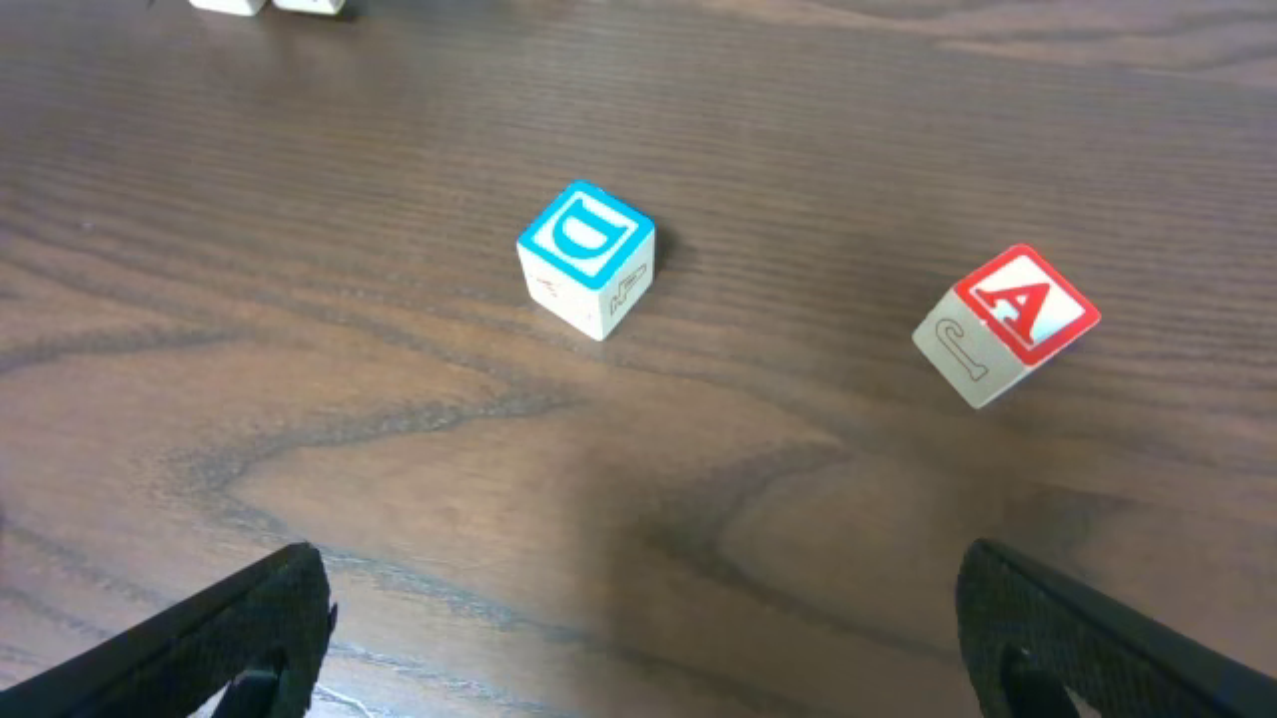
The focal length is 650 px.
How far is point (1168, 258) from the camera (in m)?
0.211
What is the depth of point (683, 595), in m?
0.168
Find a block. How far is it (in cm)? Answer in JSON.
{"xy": [1012, 312], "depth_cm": 17.2}
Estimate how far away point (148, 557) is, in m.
0.173
